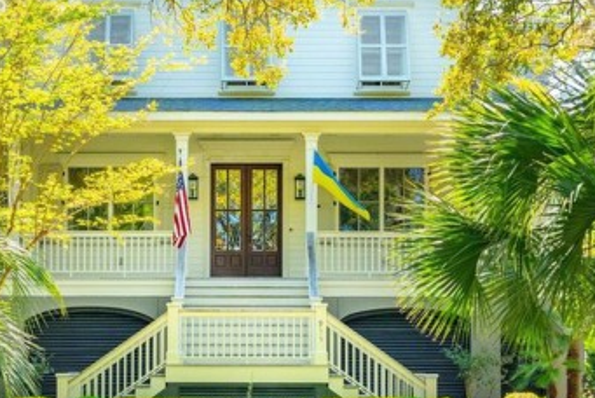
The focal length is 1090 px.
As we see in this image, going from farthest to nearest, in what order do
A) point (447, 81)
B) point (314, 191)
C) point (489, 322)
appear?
point (314, 191)
point (447, 81)
point (489, 322)

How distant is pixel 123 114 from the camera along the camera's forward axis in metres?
17.7

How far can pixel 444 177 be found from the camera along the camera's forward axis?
9.95 metres

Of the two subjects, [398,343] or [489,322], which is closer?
[489,322]

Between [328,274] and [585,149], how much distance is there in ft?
37.9

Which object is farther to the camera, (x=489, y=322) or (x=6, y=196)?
(x=6, y=196)

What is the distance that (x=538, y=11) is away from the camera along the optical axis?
1297 centimetres

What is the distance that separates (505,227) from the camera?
9.26 metres

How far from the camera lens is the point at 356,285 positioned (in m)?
19.9

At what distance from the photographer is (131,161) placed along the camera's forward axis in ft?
68.9

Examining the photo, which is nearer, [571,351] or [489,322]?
[489,322]

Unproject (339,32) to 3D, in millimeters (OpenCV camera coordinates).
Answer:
(800, -3220, 21104)

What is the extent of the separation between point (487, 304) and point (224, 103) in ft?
35.7

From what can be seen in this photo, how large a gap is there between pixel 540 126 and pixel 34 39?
7.31 metres

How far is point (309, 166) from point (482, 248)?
10.0 m

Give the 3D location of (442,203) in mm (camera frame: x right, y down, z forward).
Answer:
(1299, 39, 9878)

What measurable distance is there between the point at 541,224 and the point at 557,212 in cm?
50

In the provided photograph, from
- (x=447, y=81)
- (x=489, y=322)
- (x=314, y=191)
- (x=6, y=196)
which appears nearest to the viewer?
(x=489, y=322)

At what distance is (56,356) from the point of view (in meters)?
20.2

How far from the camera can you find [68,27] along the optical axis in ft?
49.9

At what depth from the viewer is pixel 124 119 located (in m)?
16.8

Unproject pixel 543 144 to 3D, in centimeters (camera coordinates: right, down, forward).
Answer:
(197, -44, 885)

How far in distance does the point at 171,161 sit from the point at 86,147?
1.69m
